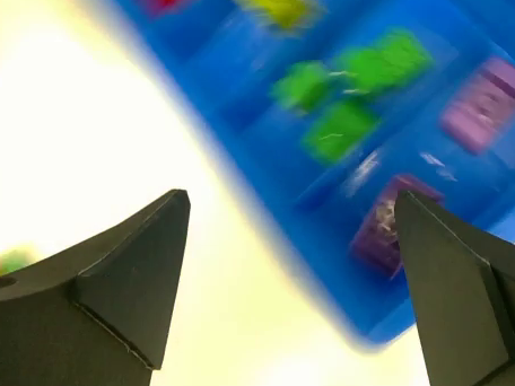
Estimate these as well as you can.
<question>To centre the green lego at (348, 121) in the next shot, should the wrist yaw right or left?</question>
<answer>right</answer>
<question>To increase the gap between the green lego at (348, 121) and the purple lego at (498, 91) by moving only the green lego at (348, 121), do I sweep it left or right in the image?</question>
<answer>left</answer>
